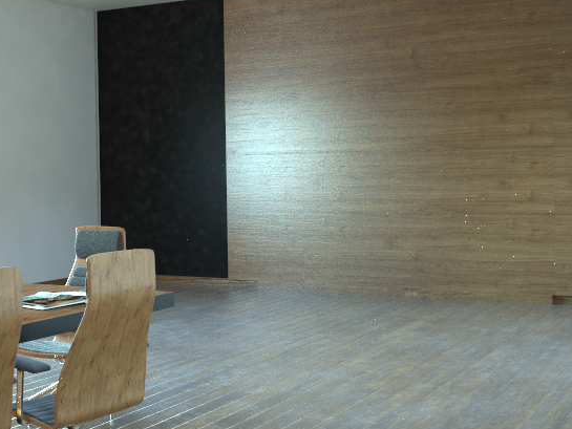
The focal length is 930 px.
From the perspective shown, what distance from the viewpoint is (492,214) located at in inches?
403

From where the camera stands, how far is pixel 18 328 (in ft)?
11.2

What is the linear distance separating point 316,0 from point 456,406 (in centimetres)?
651

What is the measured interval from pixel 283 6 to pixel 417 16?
1704mm

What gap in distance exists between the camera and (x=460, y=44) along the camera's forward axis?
33.8 ft

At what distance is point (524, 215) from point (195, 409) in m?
5.48

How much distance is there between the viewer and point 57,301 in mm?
4655

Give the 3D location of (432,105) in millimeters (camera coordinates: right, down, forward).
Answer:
(1644, -1226, 10473)

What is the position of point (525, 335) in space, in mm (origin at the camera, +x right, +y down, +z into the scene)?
(2068, 1042, 8187)

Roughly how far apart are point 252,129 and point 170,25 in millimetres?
1900

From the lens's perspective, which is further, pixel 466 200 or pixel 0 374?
pixel 466 200

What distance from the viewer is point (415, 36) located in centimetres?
1052

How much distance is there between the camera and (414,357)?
7.28 m

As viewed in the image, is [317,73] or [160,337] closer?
[160,337]

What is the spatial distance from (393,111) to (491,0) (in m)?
1.62

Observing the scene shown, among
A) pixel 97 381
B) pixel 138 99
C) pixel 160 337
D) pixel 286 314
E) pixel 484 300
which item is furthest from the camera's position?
pixel 138 99

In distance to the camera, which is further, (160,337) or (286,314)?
(286,314)

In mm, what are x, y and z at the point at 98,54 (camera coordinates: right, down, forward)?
(-2596, -2219, 12689)

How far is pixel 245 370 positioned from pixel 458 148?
15.0 feet

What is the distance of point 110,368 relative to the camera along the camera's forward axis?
4088mm

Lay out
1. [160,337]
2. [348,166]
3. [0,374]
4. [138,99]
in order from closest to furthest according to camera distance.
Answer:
[0,374]
[160,337]
[348,166]
[138,99]

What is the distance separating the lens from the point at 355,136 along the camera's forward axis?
35.8 ft

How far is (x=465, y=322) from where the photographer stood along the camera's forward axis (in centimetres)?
889
